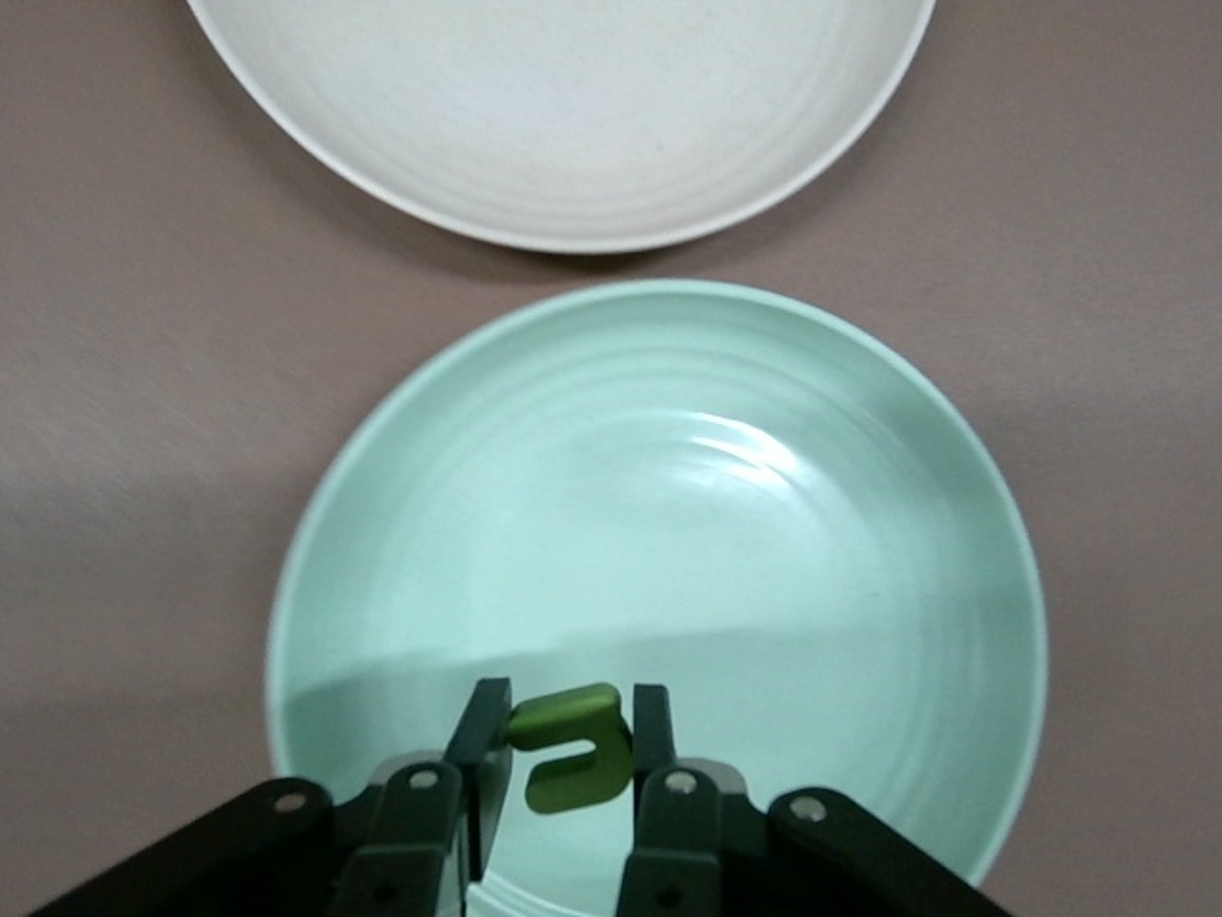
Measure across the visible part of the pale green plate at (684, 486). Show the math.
True size ~ 18.8 cm
Edge pixels: (308, 511), (1041, 607)
Apparent size = sqrt((1041 - 308)**2 + (607 - 511)**2) = 739 px
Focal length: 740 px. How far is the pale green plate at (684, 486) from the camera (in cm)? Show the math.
Distance from the camera = focal length * true size / apparent size = 740 * 18.8 / 739 = 18.8 cm
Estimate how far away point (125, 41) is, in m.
0.193
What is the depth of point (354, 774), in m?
0.187
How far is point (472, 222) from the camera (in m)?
0.185
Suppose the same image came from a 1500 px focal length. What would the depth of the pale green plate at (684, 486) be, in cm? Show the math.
Distance from the camera = focal length * true size / apparent size = 1500 * 18.8 / 739 = 38.2 cm
